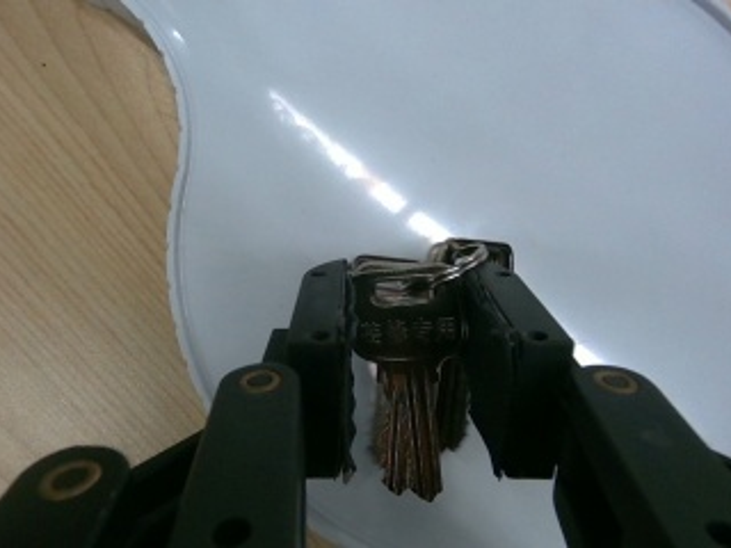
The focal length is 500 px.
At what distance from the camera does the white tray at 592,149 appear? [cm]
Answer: Roughly 12.8 cm.
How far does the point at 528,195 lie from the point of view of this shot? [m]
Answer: The camera is 0.128 m from the point at 528,195.
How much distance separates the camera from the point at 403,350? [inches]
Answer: Approximately 3.8 in.
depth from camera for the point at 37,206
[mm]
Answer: Roughly 141 mm.
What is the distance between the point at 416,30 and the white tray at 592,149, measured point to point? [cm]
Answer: Best guess: 5.6 cm.
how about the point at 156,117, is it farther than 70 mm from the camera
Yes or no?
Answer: yes
